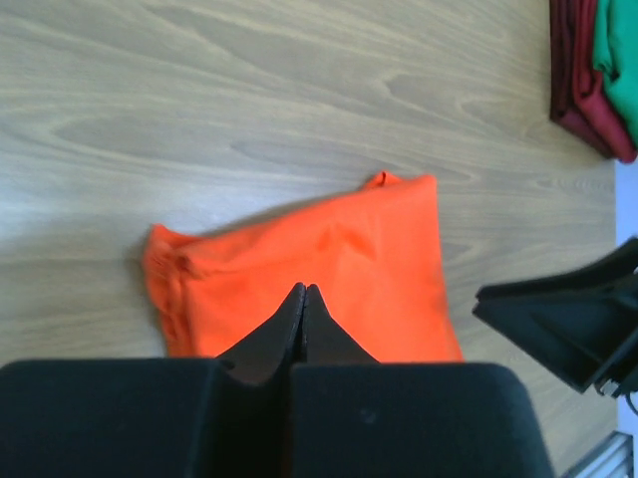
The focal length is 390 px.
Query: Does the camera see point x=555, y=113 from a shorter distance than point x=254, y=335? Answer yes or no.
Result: no
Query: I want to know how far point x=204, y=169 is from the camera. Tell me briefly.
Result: The camera is 240 millimeters from point x=204, y=169.
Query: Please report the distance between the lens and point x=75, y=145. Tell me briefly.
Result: Somewhere near 199 millimeters.
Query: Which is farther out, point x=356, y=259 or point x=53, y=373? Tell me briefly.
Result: Point x=356, y=259.
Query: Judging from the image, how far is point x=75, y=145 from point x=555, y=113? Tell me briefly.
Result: They're about 543 millimeters apart.
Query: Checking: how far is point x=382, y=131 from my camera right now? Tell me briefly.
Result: It's roughly 330 millimeters from the lens.
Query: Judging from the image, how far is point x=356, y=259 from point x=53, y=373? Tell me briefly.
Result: Just about 250 millimeters.
